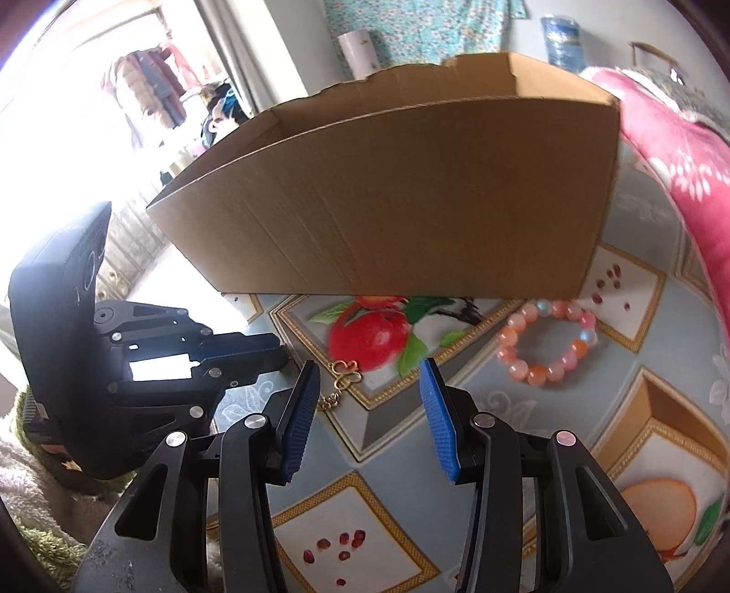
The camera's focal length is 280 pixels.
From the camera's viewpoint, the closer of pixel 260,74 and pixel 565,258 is pixel 565,258.
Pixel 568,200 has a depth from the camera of 86 millimetres.
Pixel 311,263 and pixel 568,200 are 141 millimetres apart.
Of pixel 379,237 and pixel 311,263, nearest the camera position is pixel 379,237.
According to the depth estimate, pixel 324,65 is 1379 millimetres from the camera.
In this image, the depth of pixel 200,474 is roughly 60 millimetres.
